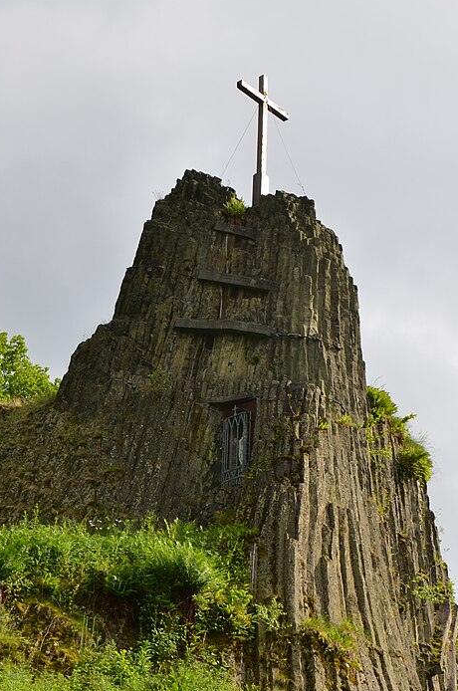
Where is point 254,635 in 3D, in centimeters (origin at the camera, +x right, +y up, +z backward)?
(42, -481, -1482)

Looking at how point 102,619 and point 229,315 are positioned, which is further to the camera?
point 229,315

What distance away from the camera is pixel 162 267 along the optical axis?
2382 cm

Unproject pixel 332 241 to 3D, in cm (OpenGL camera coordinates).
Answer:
(288, 290, -2508)

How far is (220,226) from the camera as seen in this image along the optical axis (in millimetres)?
24460

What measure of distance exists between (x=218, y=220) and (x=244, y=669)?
13.5 m

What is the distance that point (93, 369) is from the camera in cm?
2223

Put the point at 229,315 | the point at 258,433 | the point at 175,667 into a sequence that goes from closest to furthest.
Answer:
the point at 175,667 < the point at 258,433 < the point at 229,315

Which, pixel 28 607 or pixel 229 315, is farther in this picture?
pixel 229 315

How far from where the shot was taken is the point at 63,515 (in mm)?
19144

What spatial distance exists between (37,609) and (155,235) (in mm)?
12985

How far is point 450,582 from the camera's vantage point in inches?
887

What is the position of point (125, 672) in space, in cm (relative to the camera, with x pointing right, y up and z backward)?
(-146, -462, -1263)

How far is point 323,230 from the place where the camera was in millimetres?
25134

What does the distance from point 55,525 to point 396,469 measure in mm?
9459

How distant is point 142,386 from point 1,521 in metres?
4.70

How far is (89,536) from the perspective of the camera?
55.0 ft

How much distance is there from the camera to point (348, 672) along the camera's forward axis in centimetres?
1521

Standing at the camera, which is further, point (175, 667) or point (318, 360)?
point (318, 360)

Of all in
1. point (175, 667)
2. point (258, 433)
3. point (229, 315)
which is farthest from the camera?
point (229, 315)

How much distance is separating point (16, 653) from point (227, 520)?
6.00m

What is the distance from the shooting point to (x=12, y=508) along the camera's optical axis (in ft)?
63.3

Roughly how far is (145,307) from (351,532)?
8.39m
